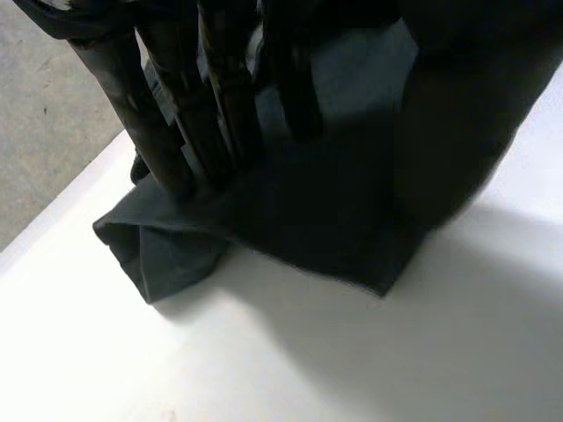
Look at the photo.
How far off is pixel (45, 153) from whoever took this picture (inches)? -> 22.0 in
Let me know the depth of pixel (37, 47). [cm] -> 51.5 cm
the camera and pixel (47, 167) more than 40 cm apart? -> yes
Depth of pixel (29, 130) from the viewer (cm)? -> 53.9 cm
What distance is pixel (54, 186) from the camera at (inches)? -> 22.9 in
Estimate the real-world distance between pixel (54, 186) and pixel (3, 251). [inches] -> 5.1 in
